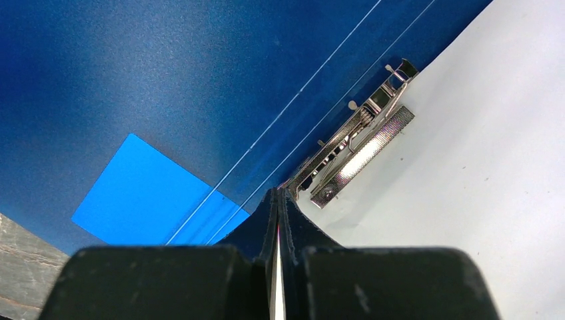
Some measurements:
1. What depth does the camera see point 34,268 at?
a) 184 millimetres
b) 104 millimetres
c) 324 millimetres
a) 184 millimetres
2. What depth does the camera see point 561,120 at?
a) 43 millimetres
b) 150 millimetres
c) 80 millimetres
b) 150 millimetres
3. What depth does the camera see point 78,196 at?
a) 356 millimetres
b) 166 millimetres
b) 166 millimetres
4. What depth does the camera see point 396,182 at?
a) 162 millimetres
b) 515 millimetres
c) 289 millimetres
a) 162 millimetres
